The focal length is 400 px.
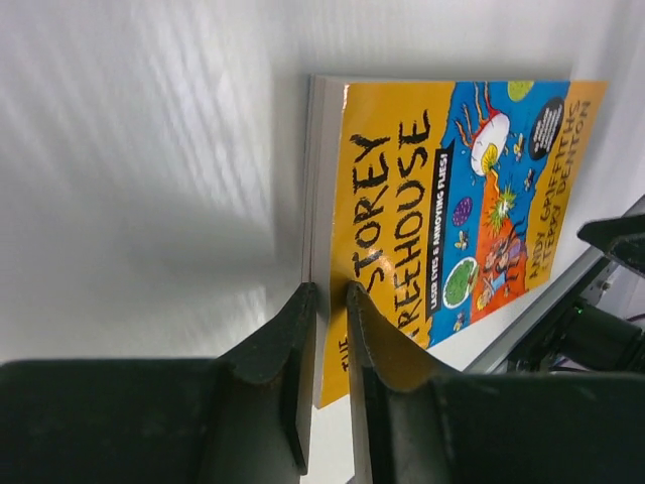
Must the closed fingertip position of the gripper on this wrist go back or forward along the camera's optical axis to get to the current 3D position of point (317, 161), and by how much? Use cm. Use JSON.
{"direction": "back", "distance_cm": 1.8}

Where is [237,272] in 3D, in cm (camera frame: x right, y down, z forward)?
(-3.2, 1.1, 13.8)

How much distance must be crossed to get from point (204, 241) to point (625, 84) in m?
0.34

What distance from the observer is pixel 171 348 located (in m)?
0.13

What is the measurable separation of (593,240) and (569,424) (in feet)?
1.04

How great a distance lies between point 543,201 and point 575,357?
10.14 inches

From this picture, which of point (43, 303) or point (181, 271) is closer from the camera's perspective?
point (43, 303)

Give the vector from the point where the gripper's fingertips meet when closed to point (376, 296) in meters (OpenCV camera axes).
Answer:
(0.019, 0.003, 0.010)

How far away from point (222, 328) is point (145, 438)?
0.383 feet

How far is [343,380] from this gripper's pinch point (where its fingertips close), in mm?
46

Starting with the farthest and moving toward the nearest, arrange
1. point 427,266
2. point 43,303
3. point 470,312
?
1. point 470,312
2. point 427,266
3. point 43,303

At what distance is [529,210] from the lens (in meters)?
0.22

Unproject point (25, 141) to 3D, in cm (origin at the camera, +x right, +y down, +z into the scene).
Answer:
(-6.8, -2.3, 8.7)

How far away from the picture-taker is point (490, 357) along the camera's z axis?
1.126 ft

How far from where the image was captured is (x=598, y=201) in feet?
1.21

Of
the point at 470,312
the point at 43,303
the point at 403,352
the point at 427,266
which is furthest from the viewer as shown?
the point at 470,312

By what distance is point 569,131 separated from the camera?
21.1cm

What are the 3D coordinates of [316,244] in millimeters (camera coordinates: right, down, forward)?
(-4, 1, 142)

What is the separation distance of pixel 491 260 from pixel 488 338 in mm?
142

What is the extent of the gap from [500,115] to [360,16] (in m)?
0.07

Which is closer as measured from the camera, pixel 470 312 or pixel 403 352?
pixel 403 352

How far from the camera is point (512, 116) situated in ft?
0.56

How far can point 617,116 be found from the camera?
31.3 cm

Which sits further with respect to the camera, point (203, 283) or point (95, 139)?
point (203, 283)

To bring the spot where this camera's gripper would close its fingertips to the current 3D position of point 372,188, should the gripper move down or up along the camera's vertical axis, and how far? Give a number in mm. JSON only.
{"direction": "up", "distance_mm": 37}

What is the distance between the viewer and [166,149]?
0.352 feet

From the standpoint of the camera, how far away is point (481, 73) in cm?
18.1
